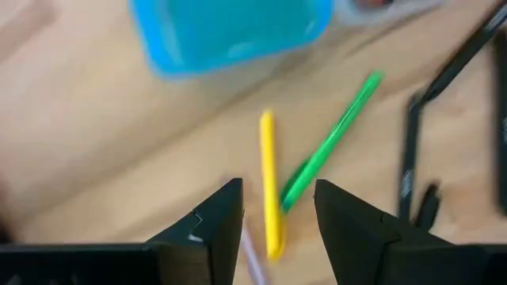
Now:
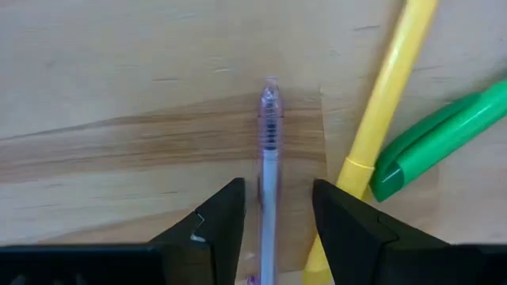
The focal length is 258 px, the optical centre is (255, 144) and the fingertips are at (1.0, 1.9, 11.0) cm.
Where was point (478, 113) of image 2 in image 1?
[309, 167]
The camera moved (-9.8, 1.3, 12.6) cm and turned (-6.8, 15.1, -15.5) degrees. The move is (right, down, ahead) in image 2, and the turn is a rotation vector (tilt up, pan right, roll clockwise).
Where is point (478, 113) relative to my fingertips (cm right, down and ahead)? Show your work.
Match in image 1: (309, 167)
Lens distortion: small
Without the rotation = (309, 167) rotated by (6.8, -15.1, 15.5) degrees = (237, 141)
Parallax in x = 237 - 478 = -241 px
Pixels from centre = 237 - 255 = -18 px
Depth = (focal length * move right - pixels from centre * move ahead) / parallax = (258 * (-9.8) - (-18) * 12.6) / (-241) = (-2528.4 - (-226.8)) / (-241) = -2301.6 / (-241) = 9.6 cm
Right of the camera ~ 8.5 cm
Down from the camera ~ -1.2 cm
Offset = (right, down, depth) - fingertips = (8.5, -1.2, 9.6) - (1.0, 1.9, 11.0) = (7.5, -3.1, -1.4) cm
Is that point where the fingertips would close? no
